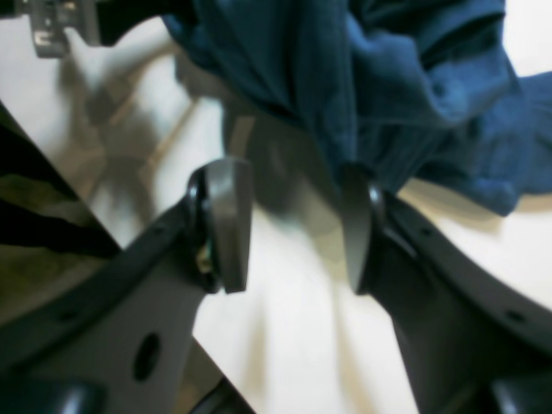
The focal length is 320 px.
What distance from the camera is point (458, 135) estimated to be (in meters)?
0.138

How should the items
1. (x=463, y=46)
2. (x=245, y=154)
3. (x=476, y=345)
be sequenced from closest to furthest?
(x=476, y=345), (x=463, y=46), (x=245, y=154)

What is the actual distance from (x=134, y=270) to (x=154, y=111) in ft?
0.571

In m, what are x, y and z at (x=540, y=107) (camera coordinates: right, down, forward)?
(0.121, -0.046, 0.136)

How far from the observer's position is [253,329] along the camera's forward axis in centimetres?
17.7

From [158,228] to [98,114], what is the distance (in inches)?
7.12

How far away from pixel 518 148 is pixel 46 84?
307 mm

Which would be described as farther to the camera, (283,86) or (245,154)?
(245,154)

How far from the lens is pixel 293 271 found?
0.177 m

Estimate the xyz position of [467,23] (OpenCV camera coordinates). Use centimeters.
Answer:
(7.4, -7.1, 11.7)

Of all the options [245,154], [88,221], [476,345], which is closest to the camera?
[476,345]

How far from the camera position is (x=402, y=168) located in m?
0.153

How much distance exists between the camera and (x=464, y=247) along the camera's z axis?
156mm

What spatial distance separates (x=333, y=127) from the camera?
11.0 cm

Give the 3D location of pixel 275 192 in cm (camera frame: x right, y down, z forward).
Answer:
(0.0, -0.8, 18.8)

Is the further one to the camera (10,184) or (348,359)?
(10,184)

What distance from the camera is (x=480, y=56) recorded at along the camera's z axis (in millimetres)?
121

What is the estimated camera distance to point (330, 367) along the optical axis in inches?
6.46

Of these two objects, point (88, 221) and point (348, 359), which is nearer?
point (348, 359)

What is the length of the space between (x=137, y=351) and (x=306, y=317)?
0.382ft

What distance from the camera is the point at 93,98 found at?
0.231 m

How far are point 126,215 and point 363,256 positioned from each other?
17.2 centimetres
